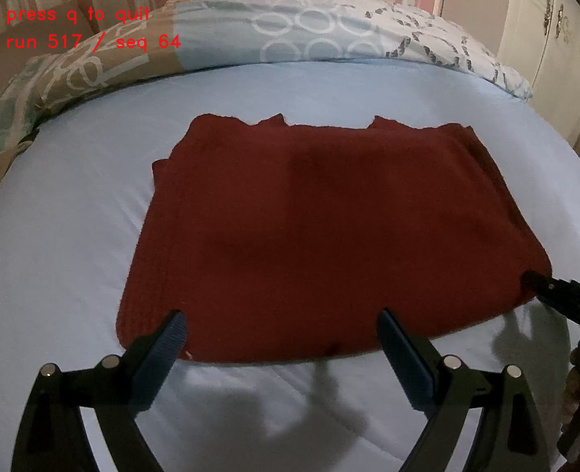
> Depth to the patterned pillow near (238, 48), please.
I'd say 43.8 cm.
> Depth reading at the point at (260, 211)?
Estimated at 20.1 cm.
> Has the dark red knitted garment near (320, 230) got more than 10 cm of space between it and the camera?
Yes.
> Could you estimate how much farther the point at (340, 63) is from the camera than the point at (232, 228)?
It's 29.1 cm farther away.
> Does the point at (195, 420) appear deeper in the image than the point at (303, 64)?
No.
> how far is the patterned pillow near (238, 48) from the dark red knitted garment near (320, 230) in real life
approx 50.0 cm
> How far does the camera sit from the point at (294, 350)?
15.1 cm or so.
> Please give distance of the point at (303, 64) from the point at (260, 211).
Roughly 46.2 cm in a straight line.
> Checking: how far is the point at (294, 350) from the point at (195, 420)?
Approximately 9.2 cm.
